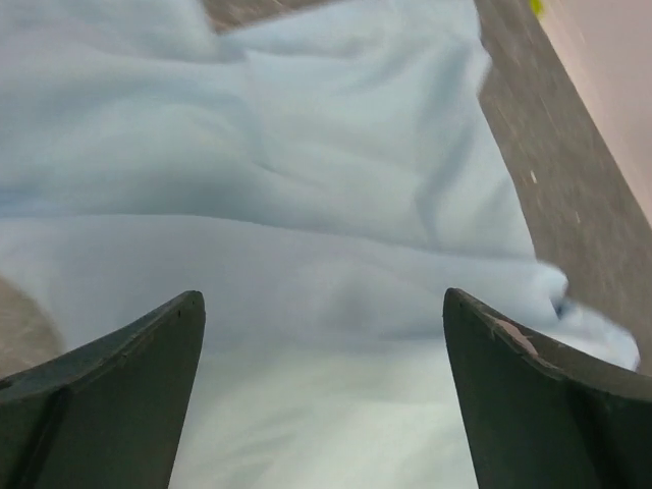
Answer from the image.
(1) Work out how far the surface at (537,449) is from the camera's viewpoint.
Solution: 8.2 centimeters
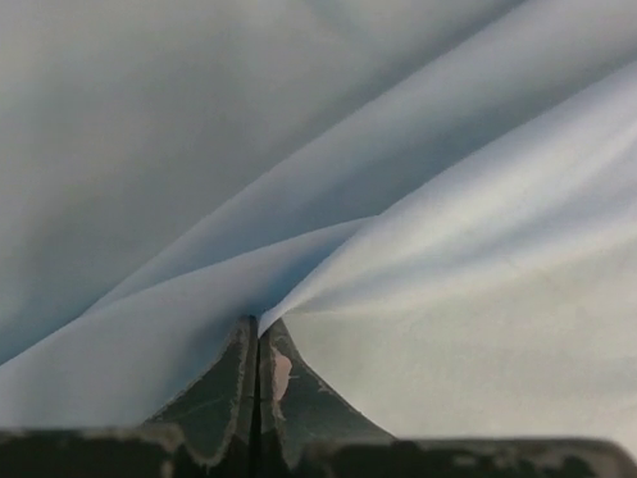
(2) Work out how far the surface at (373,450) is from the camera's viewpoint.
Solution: 3.3 centimeters
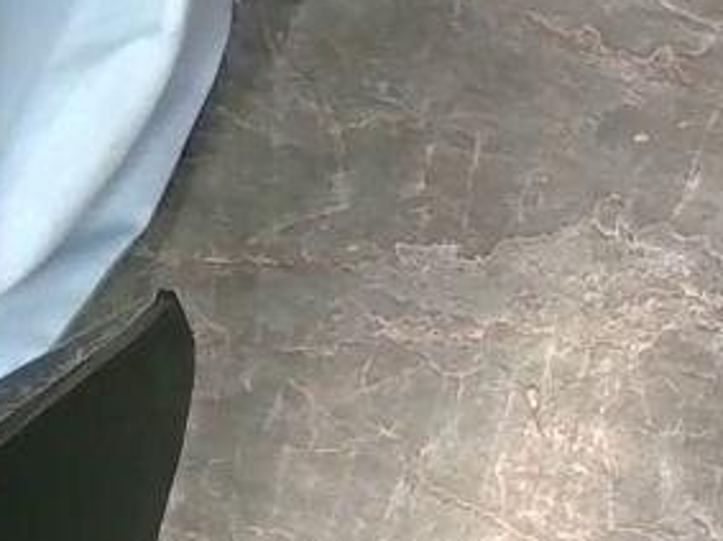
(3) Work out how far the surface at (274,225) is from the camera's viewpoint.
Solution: 34.2 centimeters
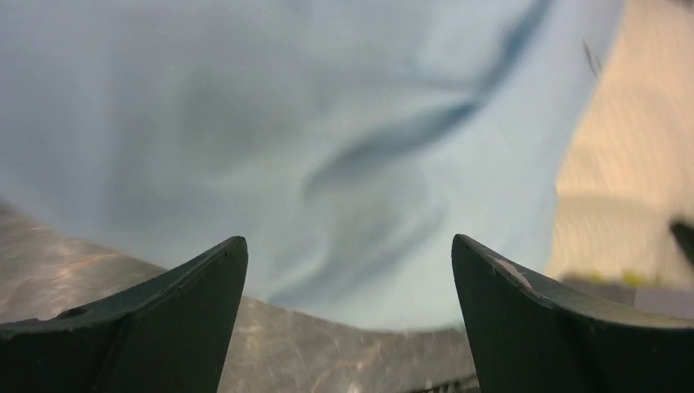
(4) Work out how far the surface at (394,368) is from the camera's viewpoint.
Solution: 37.9 centimeters
